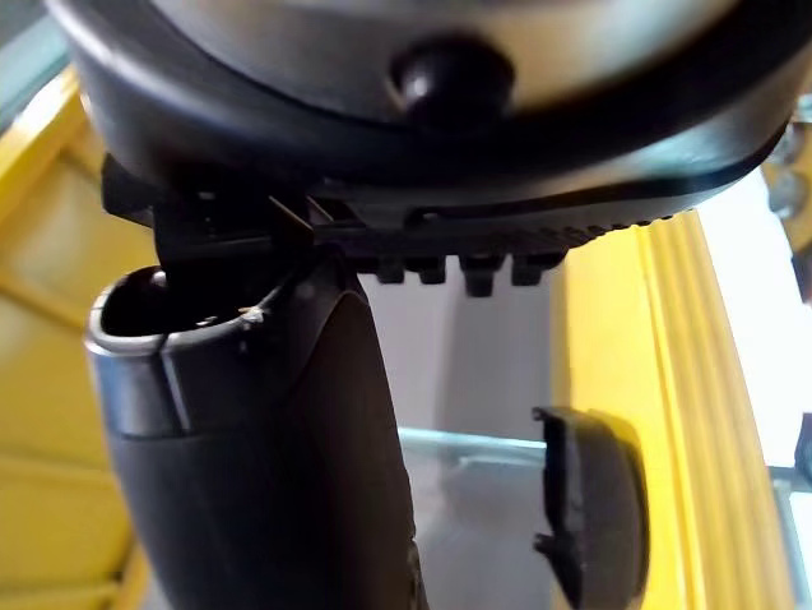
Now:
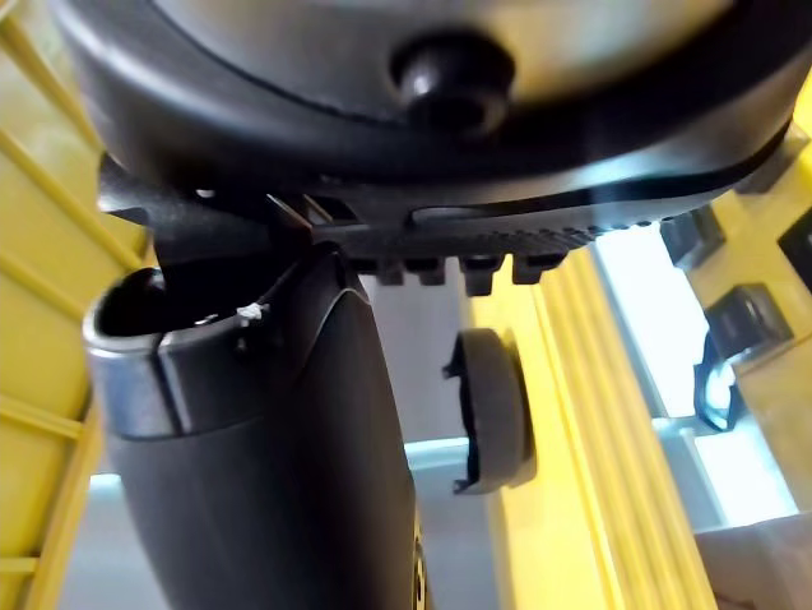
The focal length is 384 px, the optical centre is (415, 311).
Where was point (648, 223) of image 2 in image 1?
on the gripper
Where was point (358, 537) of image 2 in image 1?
on the gripper
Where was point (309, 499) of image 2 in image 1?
on the gripper
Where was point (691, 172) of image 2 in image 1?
on the gripper
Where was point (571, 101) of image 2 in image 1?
on the gripper
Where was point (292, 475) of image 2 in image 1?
on the gripper
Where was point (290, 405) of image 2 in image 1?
on the gripper
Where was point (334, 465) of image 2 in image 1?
on the gripper
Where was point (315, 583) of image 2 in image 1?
on the gripper
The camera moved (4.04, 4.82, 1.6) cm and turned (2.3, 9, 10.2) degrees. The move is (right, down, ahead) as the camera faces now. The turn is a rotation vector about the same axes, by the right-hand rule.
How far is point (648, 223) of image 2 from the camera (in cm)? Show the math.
In image 1: it moves with the camera, so can't triangulate
Estimated depth ≈ 7.4 cm
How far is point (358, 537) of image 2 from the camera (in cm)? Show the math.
In image 1: it moves with the camera, so can't triangulate
Estimated depth ≈ 7.5 cm
